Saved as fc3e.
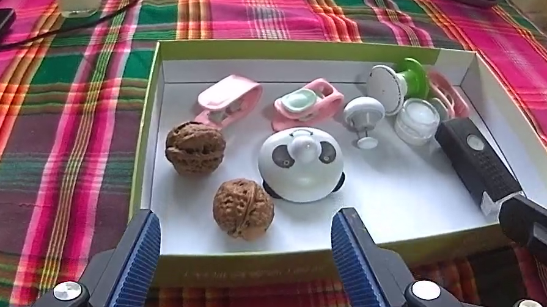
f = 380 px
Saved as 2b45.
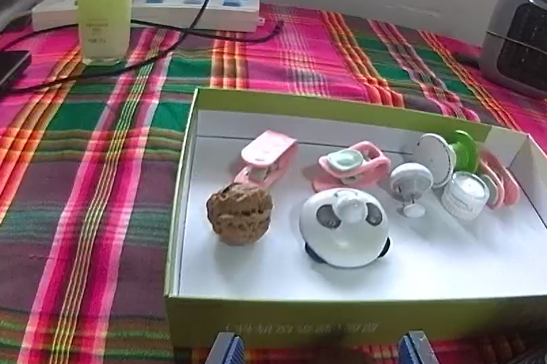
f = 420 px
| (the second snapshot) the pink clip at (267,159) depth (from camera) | 20.8 cm |
